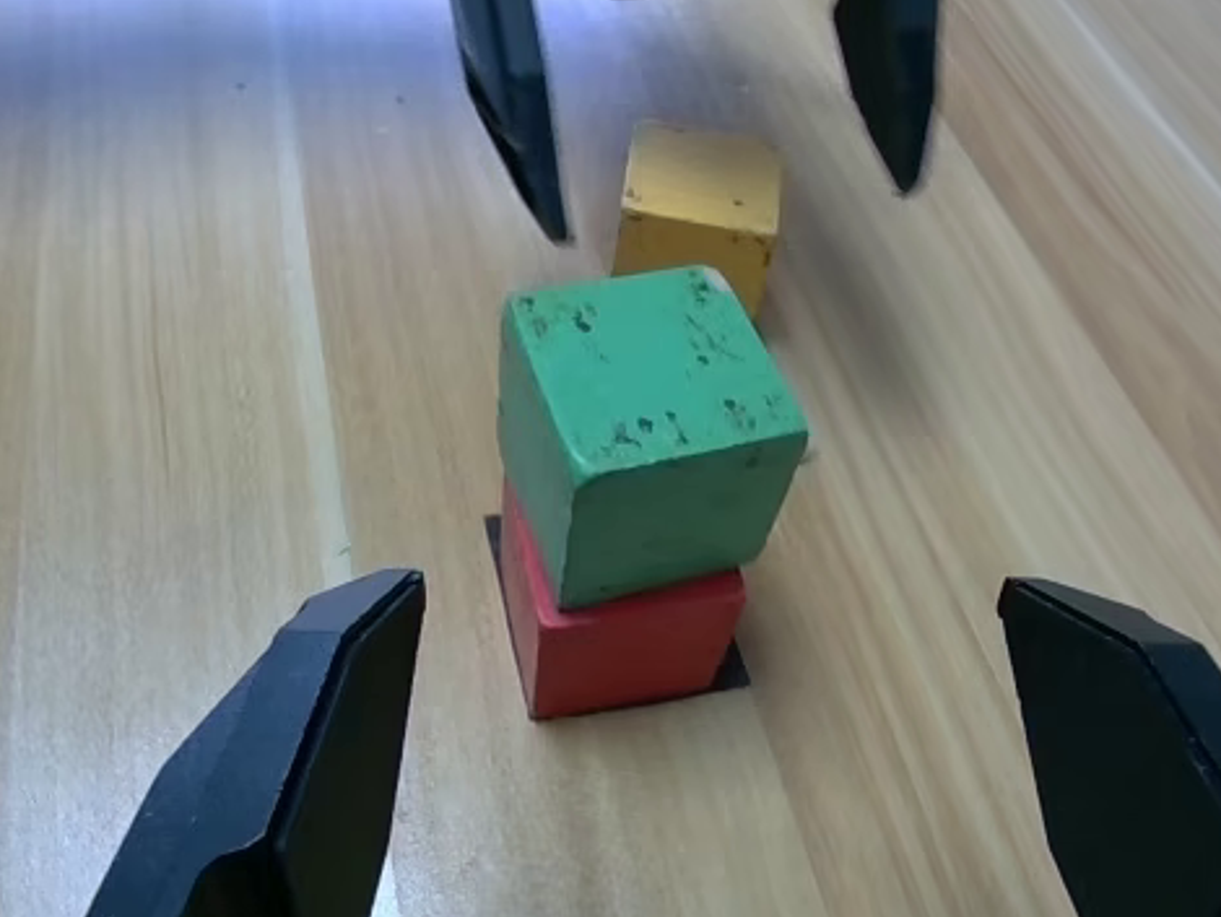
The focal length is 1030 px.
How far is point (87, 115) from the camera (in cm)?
30.5
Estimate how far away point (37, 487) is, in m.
0.231
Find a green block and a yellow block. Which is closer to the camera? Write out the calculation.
Green block: at (650, 419), depth ≈ 16.1 cm
Yellow block: at (702, 190), depth ≈ 26.2 cm
Depths: 16.1 < 26.2
Answer: green block
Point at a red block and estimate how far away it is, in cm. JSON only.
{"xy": [650, 645], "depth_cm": 19.8}
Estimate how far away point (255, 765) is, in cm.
8.4
